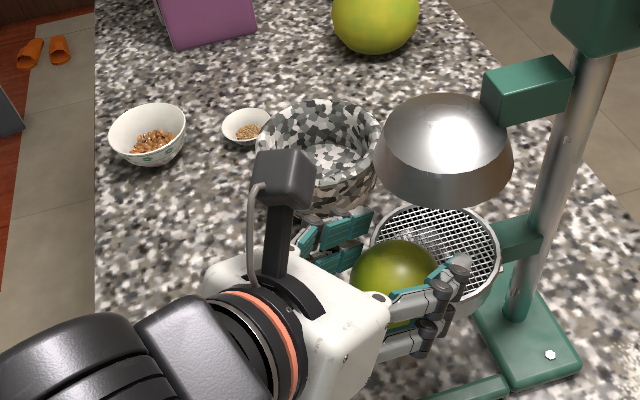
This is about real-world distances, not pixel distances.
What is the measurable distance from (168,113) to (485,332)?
55.2cm

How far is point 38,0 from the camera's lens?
2842 millimetres

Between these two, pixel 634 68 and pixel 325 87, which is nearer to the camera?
pixel 325 87

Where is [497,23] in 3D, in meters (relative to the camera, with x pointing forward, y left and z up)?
(2.455, -0.775, 0.770)

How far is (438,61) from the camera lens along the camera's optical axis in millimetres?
939

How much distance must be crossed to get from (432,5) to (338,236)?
2.607ft

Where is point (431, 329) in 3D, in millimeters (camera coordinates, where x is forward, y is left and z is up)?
(340, -67, -78)

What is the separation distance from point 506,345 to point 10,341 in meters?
1.552

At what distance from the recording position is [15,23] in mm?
2891

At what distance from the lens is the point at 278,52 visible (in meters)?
1.004

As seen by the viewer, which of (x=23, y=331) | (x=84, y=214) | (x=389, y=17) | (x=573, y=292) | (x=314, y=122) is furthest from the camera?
(x=84, y=214)

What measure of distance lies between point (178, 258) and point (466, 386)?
0.382 metres

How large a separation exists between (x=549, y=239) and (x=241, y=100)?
582 mm

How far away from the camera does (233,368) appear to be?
0.738 ft

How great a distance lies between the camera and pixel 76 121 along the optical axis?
7.547 ft

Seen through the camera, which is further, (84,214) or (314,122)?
(84,214)

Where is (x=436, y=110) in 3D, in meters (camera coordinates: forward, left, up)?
(0.363, -0.075, 0.058)

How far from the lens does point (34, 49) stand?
262.5cm

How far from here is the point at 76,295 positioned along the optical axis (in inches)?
68.07

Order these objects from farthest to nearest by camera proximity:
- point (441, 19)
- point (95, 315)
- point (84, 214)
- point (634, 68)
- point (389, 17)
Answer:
point (634, 68), point (84, 214), point (441, 19), point (389, 17), point (95, 315)

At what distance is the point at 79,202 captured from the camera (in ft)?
6.536

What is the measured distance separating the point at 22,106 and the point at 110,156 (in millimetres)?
1842

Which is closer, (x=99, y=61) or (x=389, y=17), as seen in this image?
(x=389, y=17)
